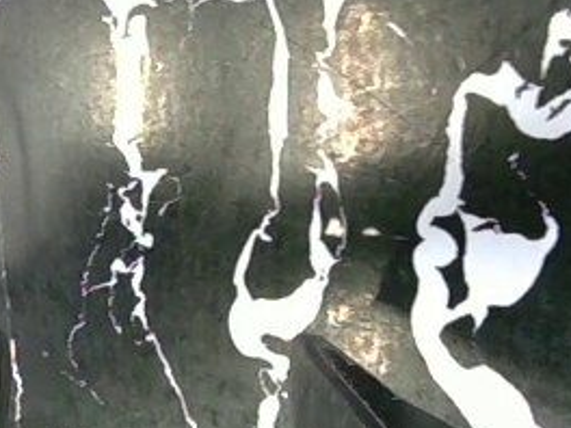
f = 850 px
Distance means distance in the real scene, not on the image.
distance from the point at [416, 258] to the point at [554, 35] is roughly 4 centimetres
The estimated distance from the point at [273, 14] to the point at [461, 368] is 7 centimetres.
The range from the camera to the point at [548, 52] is 14 centimetres.
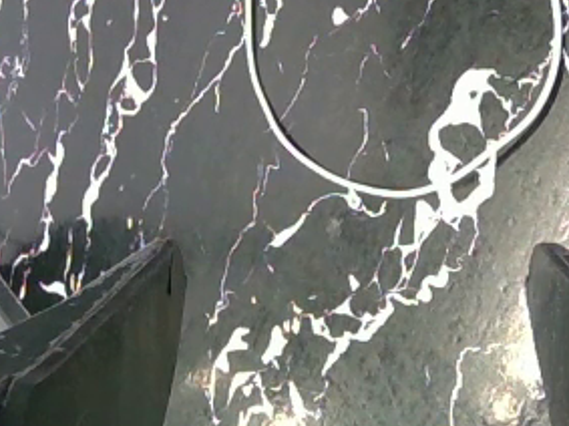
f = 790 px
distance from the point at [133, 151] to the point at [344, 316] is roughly 13 centimetres
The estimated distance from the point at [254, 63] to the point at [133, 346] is 17 centimetres.
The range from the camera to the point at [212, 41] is 29 centimetres.
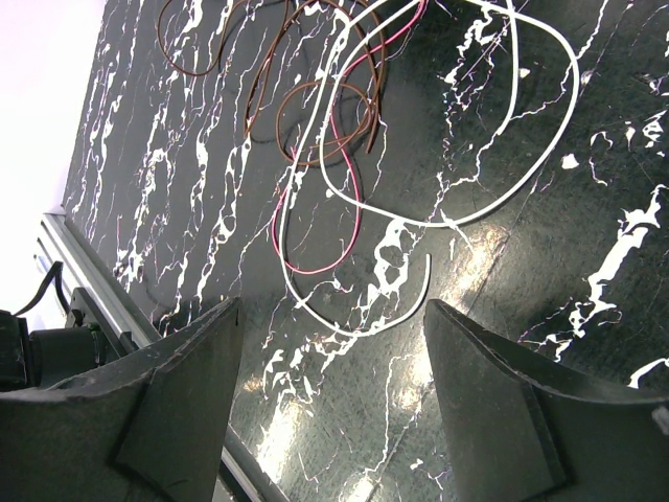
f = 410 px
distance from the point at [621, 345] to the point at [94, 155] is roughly 58 centimetres
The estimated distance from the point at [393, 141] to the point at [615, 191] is 11 centimetres.
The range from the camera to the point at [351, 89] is 25 centimetres.
